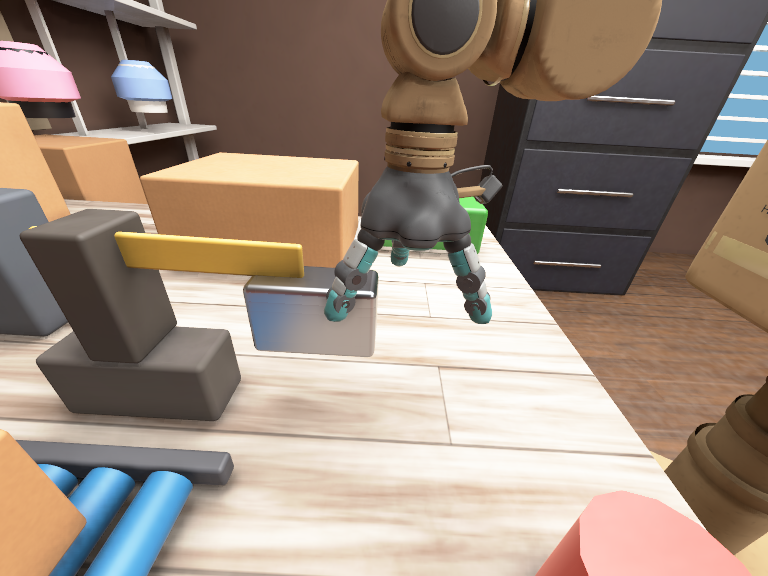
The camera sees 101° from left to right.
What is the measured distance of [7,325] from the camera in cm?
52.5

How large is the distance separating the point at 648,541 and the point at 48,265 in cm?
54.4

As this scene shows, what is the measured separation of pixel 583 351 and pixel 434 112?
1839mm

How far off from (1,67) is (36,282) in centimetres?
123.5

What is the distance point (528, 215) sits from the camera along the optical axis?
1.926 metres

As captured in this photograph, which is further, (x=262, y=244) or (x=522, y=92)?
(x=262, y=244)

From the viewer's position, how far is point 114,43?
1.766m

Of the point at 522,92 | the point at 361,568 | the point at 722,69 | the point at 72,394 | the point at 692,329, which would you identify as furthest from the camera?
the point at 692,329

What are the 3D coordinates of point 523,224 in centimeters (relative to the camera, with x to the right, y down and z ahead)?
(87.1, -39.6, 197.0)

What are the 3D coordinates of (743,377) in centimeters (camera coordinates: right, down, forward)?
(179.2, 44.6, 157.3)

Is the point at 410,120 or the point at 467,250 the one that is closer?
the point at 410,120

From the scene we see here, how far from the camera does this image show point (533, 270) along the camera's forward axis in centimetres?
211.6

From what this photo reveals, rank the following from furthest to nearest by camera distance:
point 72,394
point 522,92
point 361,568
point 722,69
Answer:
point 722,69 → point 72,394 → point 361,568 → point 522,92

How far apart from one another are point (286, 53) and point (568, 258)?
2.425 m

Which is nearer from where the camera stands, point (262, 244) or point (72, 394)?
point (262, 244)

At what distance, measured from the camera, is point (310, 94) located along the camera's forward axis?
2.385 m

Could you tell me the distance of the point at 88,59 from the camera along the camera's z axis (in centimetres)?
174.8

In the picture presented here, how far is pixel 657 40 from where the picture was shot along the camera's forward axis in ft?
4.898

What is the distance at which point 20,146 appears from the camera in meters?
0.878

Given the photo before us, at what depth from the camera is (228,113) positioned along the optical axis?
2467 millimetres

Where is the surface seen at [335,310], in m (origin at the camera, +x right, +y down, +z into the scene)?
(-0.044, 0.021, 0.289)

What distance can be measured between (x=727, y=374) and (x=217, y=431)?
228.5cm

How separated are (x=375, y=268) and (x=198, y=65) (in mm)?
2550
